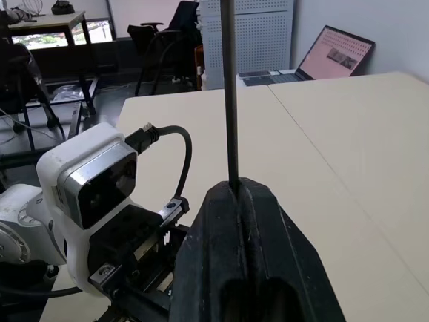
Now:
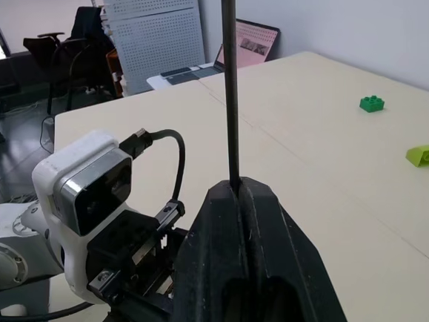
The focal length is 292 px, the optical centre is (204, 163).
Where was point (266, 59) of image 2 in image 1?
[351, 74]
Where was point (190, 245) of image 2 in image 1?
on the gripper
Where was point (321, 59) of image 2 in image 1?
[414, 82]
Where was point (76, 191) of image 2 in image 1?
moved
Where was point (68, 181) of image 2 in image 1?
moved
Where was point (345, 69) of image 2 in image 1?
out of view
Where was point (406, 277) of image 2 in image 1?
out of view
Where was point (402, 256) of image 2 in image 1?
out of view
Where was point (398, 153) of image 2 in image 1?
out of view
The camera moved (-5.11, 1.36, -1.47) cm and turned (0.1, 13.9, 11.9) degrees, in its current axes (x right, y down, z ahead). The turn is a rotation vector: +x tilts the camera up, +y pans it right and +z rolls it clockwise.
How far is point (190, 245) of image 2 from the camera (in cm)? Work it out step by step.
Same point in image 1: it moves with the camera, so can't triangulate
Depth ≈ 6.8 cm
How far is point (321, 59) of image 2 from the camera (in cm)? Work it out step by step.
Same point in image 1: (414, 82)
Lens distortion: too large to triangulate
Depth ≈ 84.3 cm
